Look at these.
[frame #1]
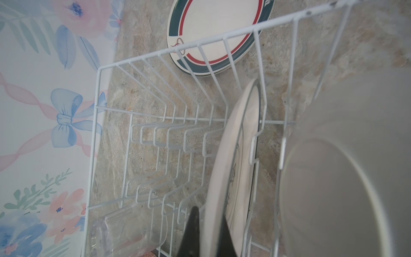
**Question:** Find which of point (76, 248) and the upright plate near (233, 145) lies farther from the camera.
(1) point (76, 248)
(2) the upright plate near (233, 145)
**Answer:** (1) point (76, 248)

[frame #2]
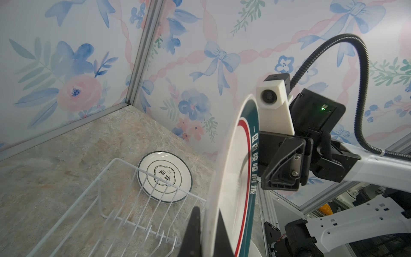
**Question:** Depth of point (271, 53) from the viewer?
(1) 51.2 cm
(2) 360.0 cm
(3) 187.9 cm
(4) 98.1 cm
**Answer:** (1) 51.2 cm

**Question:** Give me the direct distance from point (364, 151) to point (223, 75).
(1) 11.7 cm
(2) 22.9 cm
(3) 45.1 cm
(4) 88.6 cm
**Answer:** (3) 45.1 cm

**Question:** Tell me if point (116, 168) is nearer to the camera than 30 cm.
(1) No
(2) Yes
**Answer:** (1) No

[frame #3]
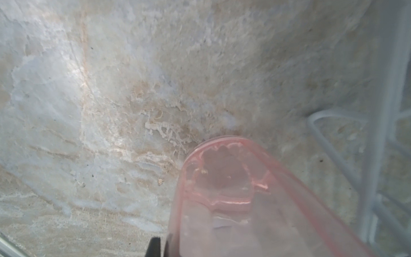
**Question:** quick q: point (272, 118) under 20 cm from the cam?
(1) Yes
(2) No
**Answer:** (1) Yes

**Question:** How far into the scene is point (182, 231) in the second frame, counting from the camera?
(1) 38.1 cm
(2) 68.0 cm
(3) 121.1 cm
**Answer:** (1) 38.1 cm

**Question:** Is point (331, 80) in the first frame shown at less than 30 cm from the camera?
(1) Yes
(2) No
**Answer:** (1) Yes

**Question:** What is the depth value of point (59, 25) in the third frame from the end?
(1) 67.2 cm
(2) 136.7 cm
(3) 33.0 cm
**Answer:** (3) 33.0 cm

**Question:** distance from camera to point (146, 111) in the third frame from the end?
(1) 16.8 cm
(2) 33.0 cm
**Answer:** (2) 33.0 cm

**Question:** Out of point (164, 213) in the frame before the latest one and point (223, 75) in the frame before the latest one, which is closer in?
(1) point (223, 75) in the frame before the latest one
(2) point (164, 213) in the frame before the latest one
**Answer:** (2) point (164, 213) in the frame before the latest one

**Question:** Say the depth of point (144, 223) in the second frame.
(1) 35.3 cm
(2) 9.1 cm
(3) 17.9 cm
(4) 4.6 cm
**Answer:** (1) 35.3 cm

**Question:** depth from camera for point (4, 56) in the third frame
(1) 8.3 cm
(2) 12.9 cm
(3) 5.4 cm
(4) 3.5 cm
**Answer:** (1) 8.3 cm

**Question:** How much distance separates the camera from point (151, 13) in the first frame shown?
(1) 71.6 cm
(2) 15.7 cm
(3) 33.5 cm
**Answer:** (3) 33.5 cm

